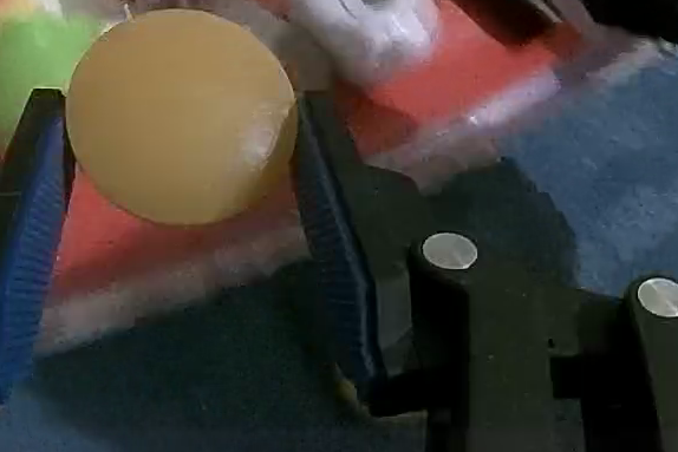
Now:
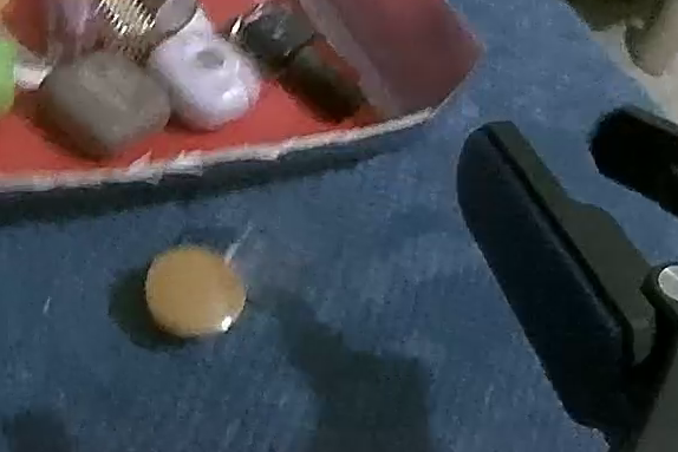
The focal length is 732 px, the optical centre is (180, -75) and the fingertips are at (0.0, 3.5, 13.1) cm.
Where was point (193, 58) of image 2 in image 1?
out of view
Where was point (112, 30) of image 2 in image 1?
out of view
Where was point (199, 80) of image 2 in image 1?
[363, 25]
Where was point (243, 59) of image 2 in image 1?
out of view
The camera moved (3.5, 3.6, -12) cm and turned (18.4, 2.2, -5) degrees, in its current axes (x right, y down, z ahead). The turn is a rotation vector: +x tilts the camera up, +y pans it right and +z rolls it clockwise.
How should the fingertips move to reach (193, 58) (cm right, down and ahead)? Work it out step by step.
Same point in image 1: out of view, so can't triangulate
Depth ≈ 33.3 cm
Right of the camera = (x - centre x) · depth / focal length = (193 - 180) · 33.3 / 732 = 0.6 cm
Down from the camera = (y - centre y) · depth / focal length = (58 - (-75)) · 33.3 / 732 = 6.1 cm
From the fingertips = (right, down, depth) - fingertips = (0.6, 6.1, 33.3) - (0.0, 3.5, 13.1) = (0.6, 2.6, 20.2) cm
Would closing now pinch that exact spot? no
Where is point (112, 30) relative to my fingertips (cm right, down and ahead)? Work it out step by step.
Same point in image 1: out of view, so can't triangulate
Depth ≈ 34.4 cm
Right of the camera = (x - centre x) · depth / focal length = (112 - 180) · 34.4 / 732 = -3.2 cm
Down from the camera = (y - centre y) · depth / focal length = (30 - (-75)) · 34.4 / 732 = 4.9 cm
From the fingertips = (right, down, depth) - fingertips = (-3.2, 4.9, 34.4) - (0.0, 3.5, 13.1) = (-3.2, 1.4, 21.3) cm
Would closing now pinch that exact spot? no
